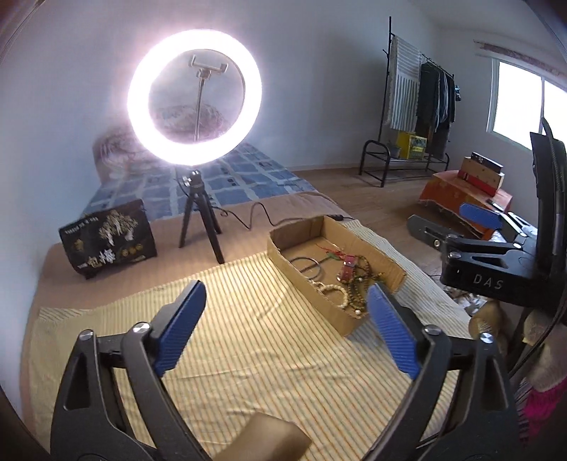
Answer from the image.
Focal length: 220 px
* **the spot at pixel (298, 250) depth (from camera):** 50.0cm.
* **true distance the spot at pixel (346, 283) to the spot at pixel (118, 311):** 46.1cm.
* **viewer distance to the spot at pixel (399, 172):** 227.3cm.
* **which farther the spot at pixel (118, 311) or the spot at pixel (253, 226):** The spot at pixel (253, 226).
* **lens-to-spot at pixel (346, 283) distance:** 41.6cm.
* **Euclidean distance the spot at pixel (298, 250) to the spot at pixel (189, 75):** 43.5cm.
* **camera range to the spot at pixel (189, 75):** 29.6cm.
* **lens-to-spot at pixel (103, 297) distance:** 32.4cm.
